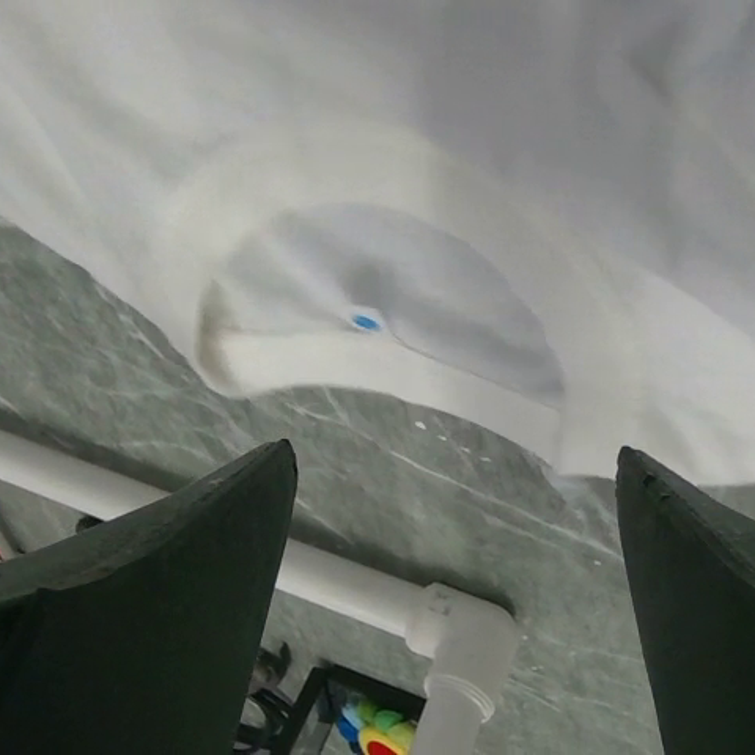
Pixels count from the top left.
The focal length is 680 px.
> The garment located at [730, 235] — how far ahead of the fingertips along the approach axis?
66 millimeters.
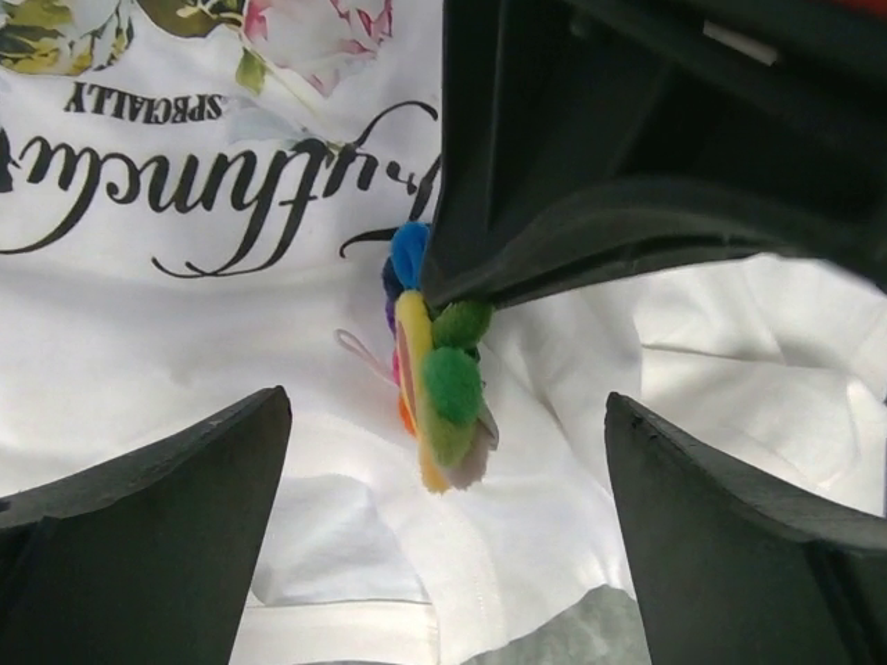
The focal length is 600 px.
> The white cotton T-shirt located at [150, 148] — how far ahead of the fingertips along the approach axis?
68 millimeters.
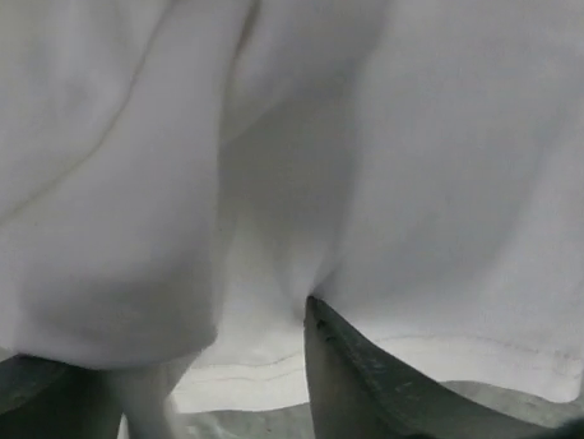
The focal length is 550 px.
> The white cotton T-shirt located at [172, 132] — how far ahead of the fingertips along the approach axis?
8 millimeters.
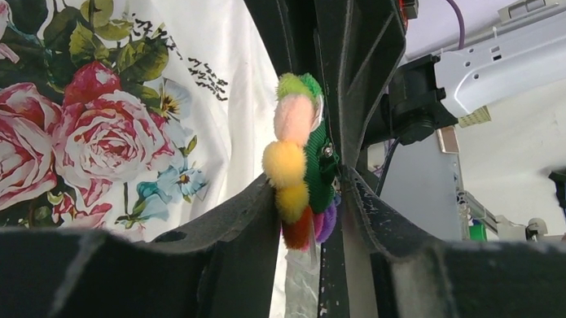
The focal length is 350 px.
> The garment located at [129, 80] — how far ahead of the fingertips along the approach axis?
113 millimeters.
